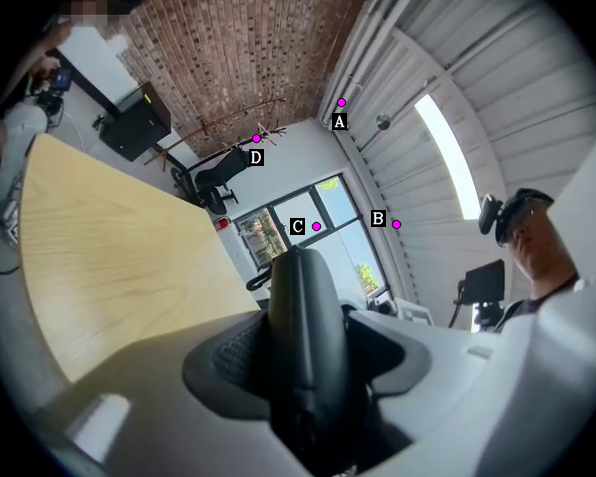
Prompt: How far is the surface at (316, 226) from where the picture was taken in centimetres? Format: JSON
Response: {"value_cm": 247}

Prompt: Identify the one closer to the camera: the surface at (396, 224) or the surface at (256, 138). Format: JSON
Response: {"value": "surface at (256, 138)"}

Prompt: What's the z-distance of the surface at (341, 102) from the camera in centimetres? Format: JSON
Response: {"value_cm": 150}

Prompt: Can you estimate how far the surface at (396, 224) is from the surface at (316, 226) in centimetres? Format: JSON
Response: {"value_cm": 139}

